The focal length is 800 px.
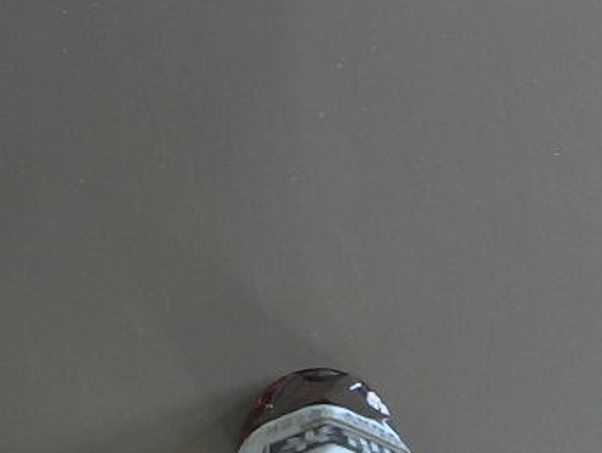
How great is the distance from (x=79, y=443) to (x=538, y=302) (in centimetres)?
20.7

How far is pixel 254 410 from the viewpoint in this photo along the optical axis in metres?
0.33

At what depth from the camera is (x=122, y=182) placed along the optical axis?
35.4cm

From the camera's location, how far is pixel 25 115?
1.170ft

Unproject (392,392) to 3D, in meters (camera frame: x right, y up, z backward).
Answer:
(0.039, -0.071, -0.348)

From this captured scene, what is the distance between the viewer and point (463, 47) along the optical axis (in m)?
0.36

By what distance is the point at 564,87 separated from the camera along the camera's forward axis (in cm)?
35.5

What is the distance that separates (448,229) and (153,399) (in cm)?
14.7

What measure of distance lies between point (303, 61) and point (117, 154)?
0.09 metres

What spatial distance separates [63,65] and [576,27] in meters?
0.23

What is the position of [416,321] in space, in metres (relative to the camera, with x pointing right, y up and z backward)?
(0.050, -0.041, -0.349)

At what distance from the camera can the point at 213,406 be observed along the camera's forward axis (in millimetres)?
348

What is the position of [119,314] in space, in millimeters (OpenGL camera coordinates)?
(-80, -39, -351)

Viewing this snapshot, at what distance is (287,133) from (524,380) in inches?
5.77

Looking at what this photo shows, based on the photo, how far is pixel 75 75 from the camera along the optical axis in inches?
14.08

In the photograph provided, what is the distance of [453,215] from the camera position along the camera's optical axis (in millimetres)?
352

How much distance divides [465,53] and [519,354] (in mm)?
132

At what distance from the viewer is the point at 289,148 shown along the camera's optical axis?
0.35 meters
